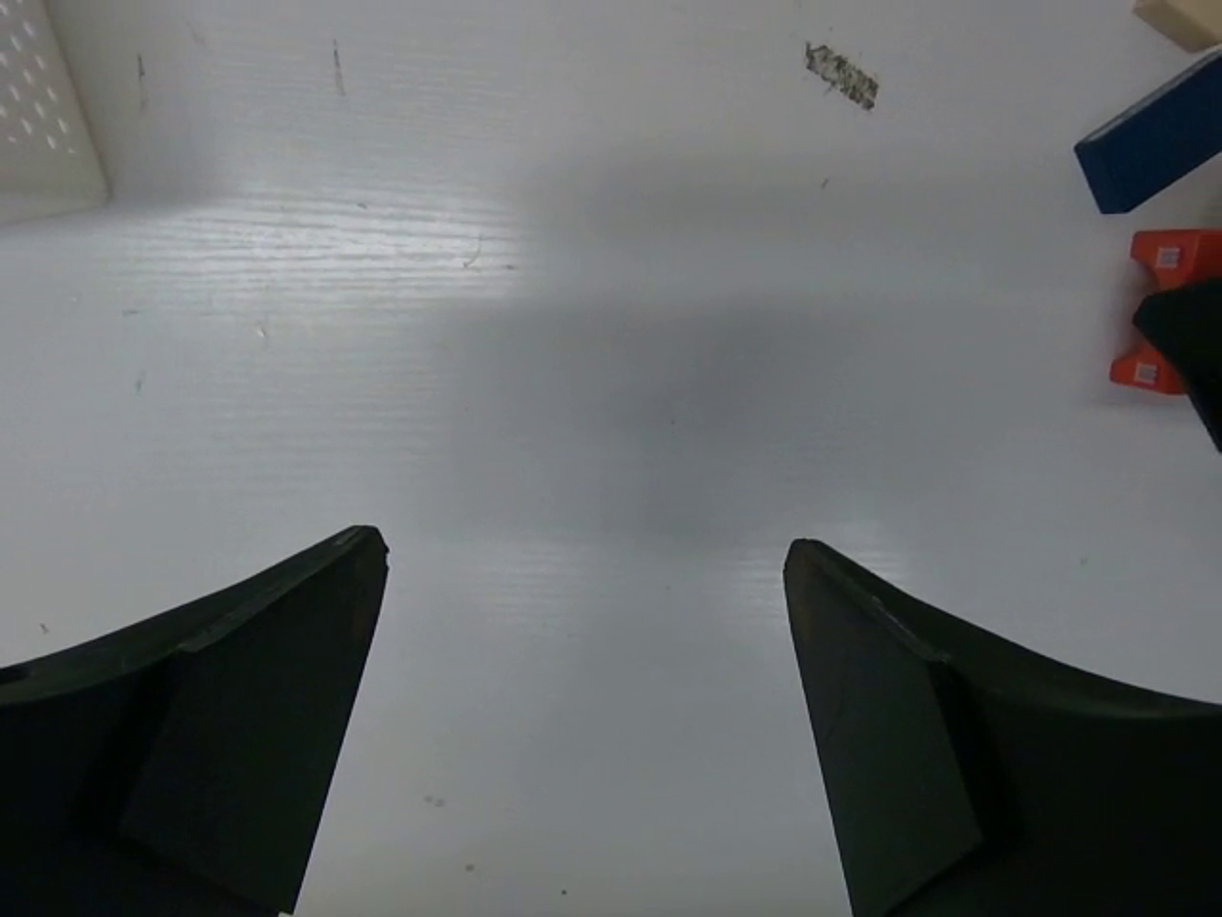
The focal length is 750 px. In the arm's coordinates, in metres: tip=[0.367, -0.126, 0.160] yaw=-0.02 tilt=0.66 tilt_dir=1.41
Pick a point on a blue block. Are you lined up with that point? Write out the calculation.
Blue block: pixel (1169, 134)
Spot straight below the gripper: (555, 420)
Offset right in the image: about 0.221 m
Offset up in the image: about 0.107 m
Image right, in the arm's axes = (cos(yaw), sin(yaw)) = (cos(-0.02), sin(-0.02)) = (1.000, -0.020)
Image up, in the arm's axes = (-sin(yaw), cos(yaw)) = (0.020, 1.000)
Move = offset right * image right + offset up * image up = 0.221 * (1.000, -0.020) + 0.107 * (0.020, 1.000) = (0.223, 0.103) m
Target = tip + move = (0.367, -0.126) + (0.223, 0.103) = (0.590, -0.023) m
Length of the move = sqrt(0.223^2 + 0.103^2) = 0.246 m
Lined up (within 0.02 m)? 0.246 >= 0.02, so no
